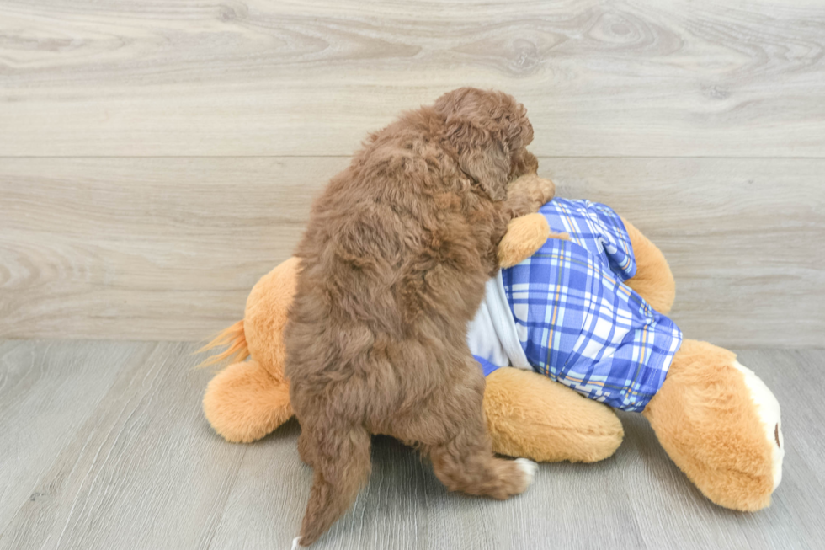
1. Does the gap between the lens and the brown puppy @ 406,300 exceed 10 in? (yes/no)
yes
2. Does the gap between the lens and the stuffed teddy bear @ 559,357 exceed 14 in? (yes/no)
yes
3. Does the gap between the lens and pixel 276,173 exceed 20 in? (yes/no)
yes
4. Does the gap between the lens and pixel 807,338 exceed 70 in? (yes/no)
no
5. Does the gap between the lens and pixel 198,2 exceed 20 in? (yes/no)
yes
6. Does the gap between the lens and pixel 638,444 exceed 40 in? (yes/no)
no
